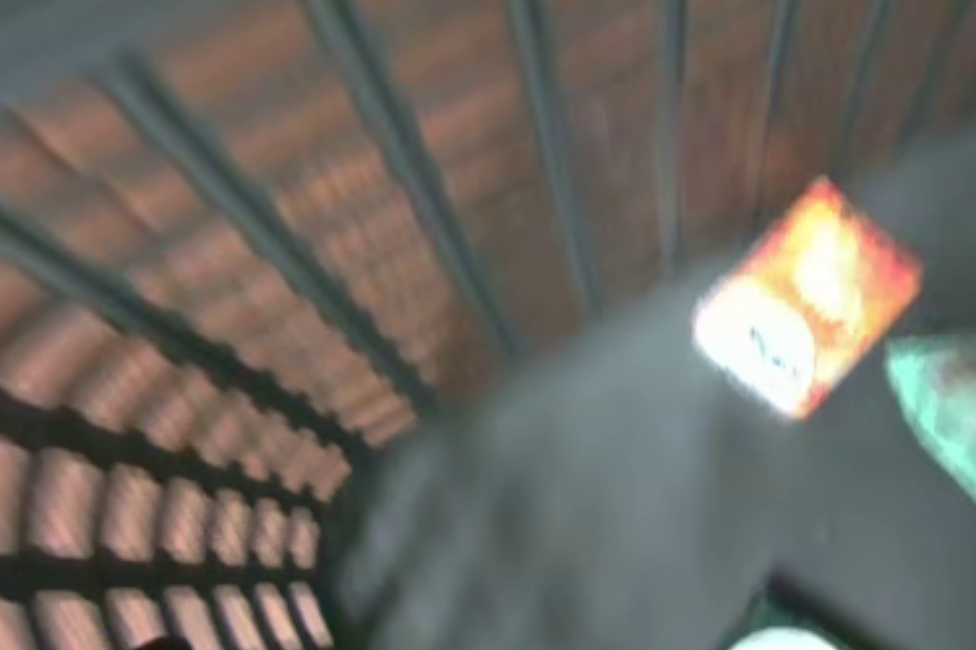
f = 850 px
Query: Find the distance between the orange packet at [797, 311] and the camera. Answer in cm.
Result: That's 31.1 cm.
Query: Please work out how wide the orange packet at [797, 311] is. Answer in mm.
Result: It measures about 57 mm.
